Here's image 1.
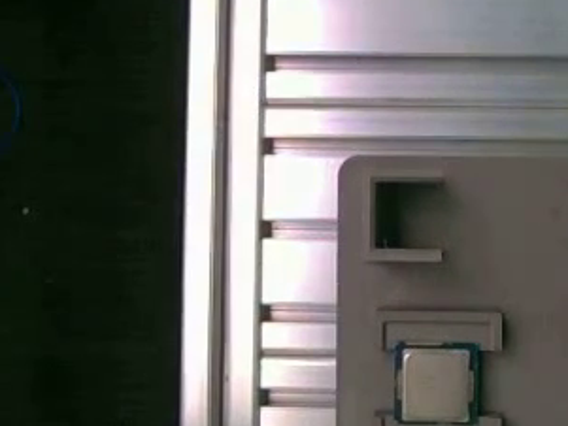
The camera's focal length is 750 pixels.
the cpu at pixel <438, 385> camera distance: 32.9 cm.
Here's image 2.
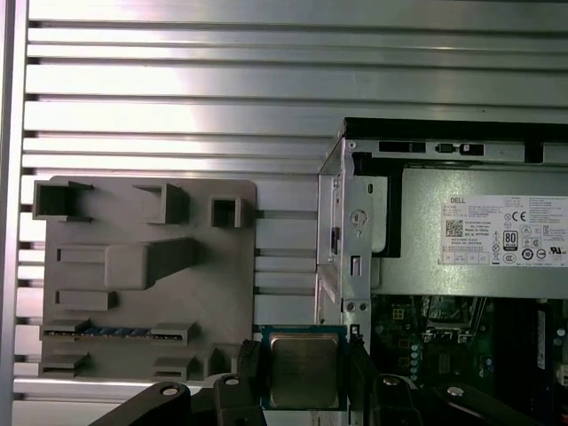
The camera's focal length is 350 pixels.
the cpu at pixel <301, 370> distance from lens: 14.5 cm.
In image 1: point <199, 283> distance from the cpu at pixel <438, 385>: 12.4 cm.
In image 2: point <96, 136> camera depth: 37.4 cm.
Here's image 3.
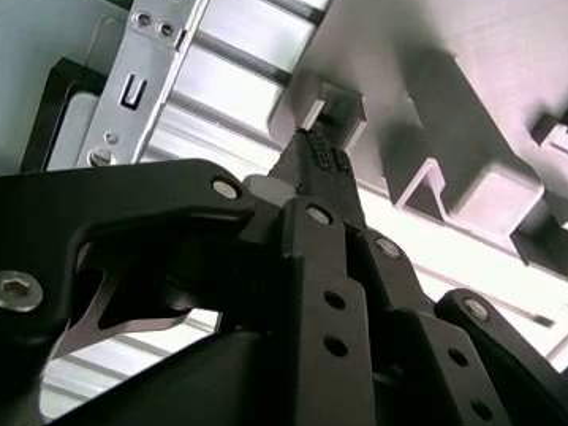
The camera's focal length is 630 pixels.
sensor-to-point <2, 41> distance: 19.6 cm.
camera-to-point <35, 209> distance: 8.9 cm.
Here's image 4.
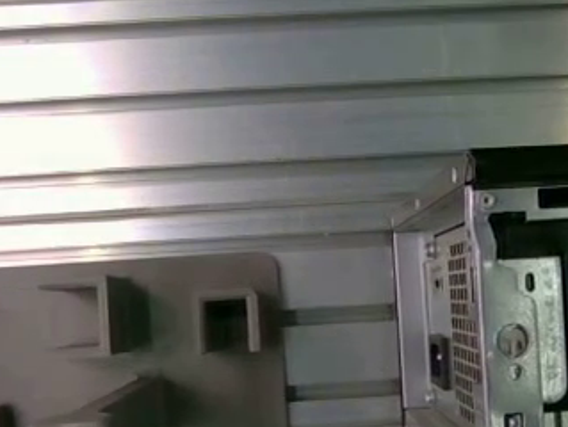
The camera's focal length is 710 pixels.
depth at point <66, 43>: 39.4 cm.
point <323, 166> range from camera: 38.3 cm.
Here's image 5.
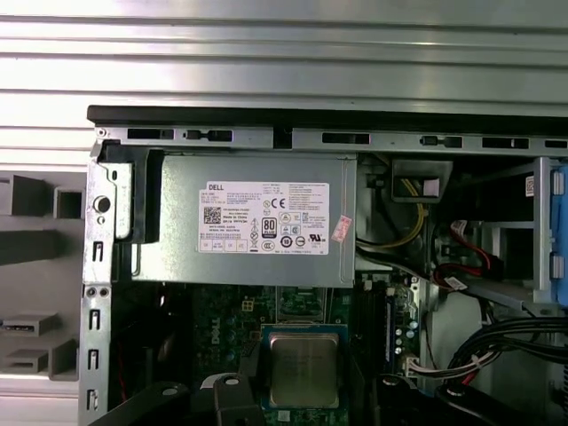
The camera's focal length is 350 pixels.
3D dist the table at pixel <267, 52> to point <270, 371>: 33.1 cm.
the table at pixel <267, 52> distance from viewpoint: 37.4 cm.
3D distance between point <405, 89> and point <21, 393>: 51.3 cm.
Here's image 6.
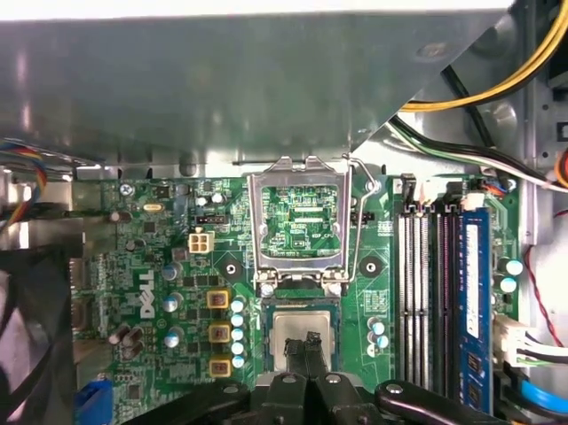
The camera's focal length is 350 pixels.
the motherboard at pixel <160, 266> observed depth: 19.0 cm.
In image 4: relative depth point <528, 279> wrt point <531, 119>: -18.2 cm.
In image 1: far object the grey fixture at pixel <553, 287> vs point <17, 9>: Point <17, 9>.
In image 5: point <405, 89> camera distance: 37.1 cm.
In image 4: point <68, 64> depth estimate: 39.2 cm.
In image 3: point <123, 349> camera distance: 45.5 cm.
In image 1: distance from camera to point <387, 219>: 33.5 cm.
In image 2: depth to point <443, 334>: 34.4 cm.
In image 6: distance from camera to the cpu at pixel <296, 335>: 18.3 cm.
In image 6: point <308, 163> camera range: 15.9 cm.
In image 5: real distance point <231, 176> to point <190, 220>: 3.6 cm.
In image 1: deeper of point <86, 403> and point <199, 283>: Point <86, 403>.
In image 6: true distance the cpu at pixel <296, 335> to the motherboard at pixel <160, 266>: 8.2 cm.
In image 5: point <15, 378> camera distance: 36.1 cm.
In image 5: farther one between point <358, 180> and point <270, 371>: Point <358, 180>.
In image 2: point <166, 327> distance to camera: 34.8 cm.
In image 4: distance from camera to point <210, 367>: 36.5 cm.
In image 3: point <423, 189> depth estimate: 38.9 cm.
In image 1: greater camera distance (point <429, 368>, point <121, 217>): Point <121, 217>.
